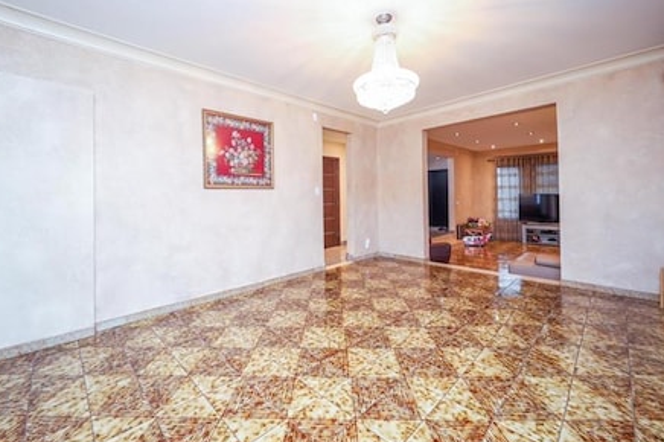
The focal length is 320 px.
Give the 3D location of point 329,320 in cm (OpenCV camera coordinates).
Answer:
(-4, 91, 306)

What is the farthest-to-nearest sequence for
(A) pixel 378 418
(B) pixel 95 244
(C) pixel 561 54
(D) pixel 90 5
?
1. (C) pixel 561 54
2. (B) pixel 95 244
3. (D) pixel 90 5
4. (A) pixel 378 418

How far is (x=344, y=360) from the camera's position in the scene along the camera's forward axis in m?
2.33

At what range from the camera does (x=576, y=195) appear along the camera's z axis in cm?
395

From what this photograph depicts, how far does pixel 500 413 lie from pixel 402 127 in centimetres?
469

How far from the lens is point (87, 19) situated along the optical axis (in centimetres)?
239

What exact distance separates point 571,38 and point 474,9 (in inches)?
49.4

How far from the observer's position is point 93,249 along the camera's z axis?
275cm

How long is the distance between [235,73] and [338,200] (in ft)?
14.2

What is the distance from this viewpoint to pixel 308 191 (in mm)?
4718

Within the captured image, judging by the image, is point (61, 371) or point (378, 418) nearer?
point (378, 418)

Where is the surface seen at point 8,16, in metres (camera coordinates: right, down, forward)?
(-2.48, -1.58, 2.25)

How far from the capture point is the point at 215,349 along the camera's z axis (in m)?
2.50

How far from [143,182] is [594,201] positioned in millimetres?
4979

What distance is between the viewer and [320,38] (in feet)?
9.11

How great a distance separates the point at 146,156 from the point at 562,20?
3.92m

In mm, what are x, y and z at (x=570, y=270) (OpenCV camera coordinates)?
(2897, 575, 4071)

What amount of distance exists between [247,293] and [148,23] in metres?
2.91

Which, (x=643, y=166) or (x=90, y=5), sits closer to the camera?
(x=90, y=5)

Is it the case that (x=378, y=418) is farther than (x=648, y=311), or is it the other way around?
(x=648, y=311)

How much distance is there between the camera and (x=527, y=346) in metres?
2.52

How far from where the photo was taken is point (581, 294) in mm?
3722

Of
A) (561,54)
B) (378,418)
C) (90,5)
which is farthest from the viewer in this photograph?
(561,54)
